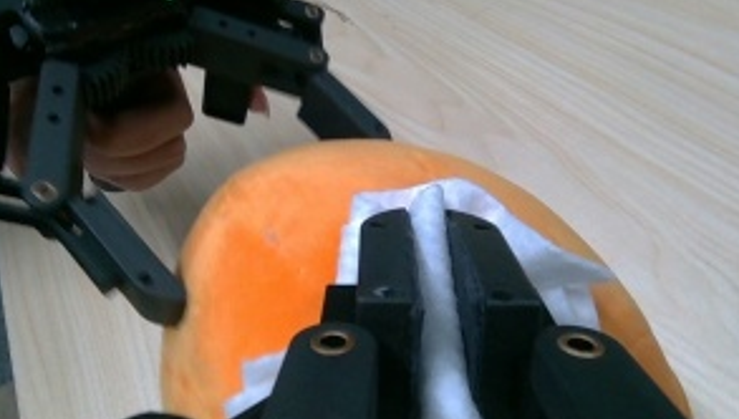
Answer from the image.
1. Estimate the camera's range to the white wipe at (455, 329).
8.7 cm
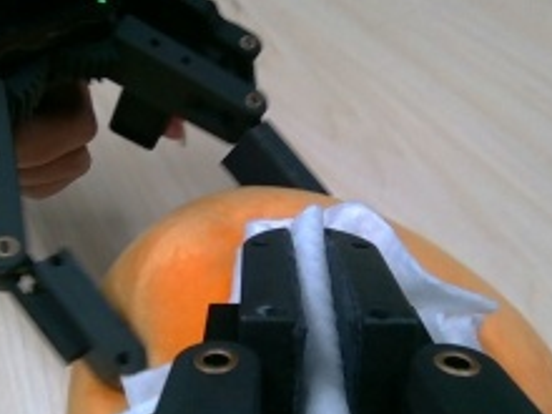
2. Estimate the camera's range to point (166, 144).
29.6 cm
